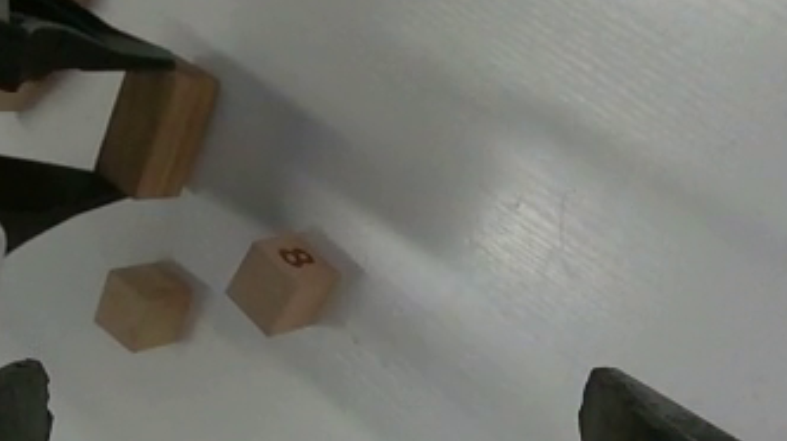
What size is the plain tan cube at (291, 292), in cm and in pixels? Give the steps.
Real size ~ 4.2 cm
Edges: (249, 250), (318, 319)
Size in the image = sqrt((318 - 249)**2 + (319 - 250)**2) = 98 px
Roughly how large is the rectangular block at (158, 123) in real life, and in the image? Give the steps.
Real size ~ 6.0 cm
Edges: (136, 197), (176, 68)
Size in the image = sqrt((176 - 136)**2 + (197 - 68)**2) = 135 px
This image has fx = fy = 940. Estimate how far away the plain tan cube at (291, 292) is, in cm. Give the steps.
Distance = focal length * real size / size in the image = 940 * 4.2 / 98 = 40.3 cm
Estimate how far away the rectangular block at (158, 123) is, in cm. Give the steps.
Distance = focal length * real size / size in the image = 940 * 6.0 / 135 = 41.8 cm
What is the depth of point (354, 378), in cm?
40.4
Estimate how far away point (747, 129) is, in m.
0.301
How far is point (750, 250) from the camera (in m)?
0.305
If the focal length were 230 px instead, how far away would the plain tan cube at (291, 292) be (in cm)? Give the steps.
Distance = focal length * real size / size in the image = 230 * 4.2 / 98 = 9.9 cm
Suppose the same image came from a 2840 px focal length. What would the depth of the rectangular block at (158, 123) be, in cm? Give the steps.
Distance = focal length * real size / size in the image = 2840 * 6.0 / 135 = 126.2 cm
